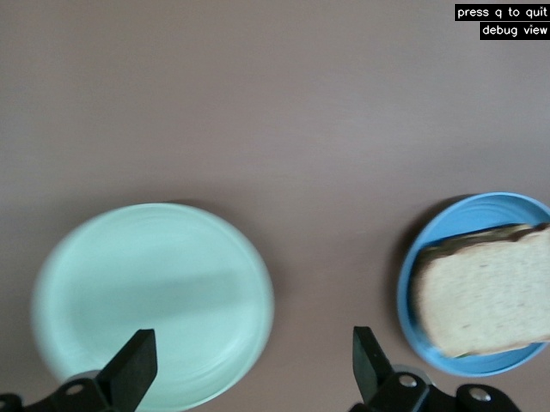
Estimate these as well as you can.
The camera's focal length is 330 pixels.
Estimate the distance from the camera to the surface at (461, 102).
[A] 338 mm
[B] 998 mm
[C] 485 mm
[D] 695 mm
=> [A] 338 mm
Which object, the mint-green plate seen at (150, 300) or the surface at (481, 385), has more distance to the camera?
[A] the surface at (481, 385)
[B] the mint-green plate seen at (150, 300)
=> [B] the mint-green plate seen at (150, 300)
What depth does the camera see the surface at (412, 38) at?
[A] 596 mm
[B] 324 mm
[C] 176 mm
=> [B] 324 mm
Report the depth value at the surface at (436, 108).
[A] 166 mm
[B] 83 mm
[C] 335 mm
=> [C] 335 mm
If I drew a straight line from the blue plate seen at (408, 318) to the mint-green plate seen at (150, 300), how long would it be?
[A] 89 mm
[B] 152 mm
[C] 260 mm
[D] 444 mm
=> [C] 260 mm
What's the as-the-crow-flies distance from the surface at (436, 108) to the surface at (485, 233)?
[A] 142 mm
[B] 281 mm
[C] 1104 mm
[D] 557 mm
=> [A] 142 mm
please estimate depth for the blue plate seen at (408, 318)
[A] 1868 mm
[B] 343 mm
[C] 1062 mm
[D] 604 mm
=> [B] 343 mm
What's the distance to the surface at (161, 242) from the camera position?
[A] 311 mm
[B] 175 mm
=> [A] 311 mm
